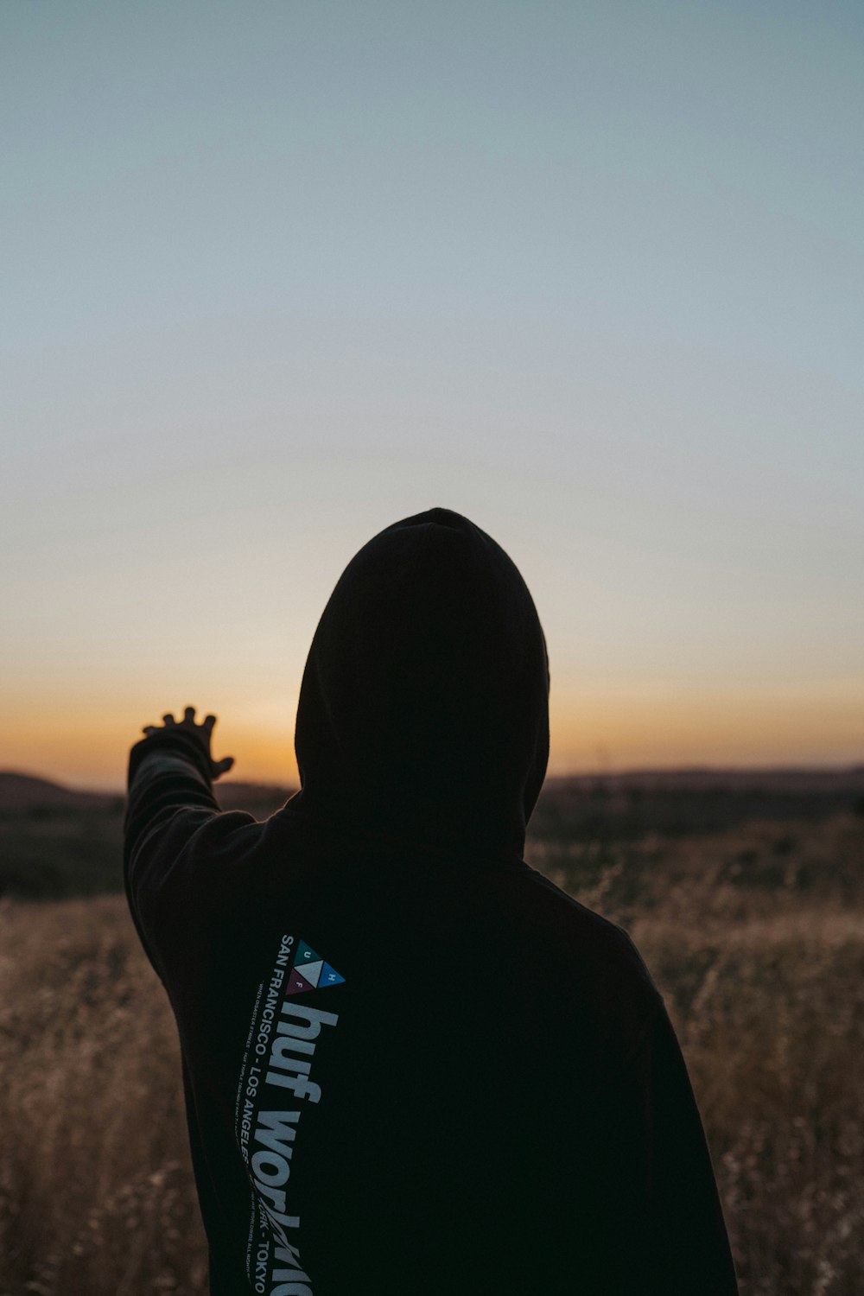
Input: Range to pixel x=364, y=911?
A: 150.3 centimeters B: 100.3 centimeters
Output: B
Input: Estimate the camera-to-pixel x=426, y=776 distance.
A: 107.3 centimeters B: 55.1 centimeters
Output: A
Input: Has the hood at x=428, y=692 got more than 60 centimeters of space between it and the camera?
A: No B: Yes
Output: B
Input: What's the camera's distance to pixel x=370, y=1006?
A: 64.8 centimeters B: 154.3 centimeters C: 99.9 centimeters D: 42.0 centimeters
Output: C
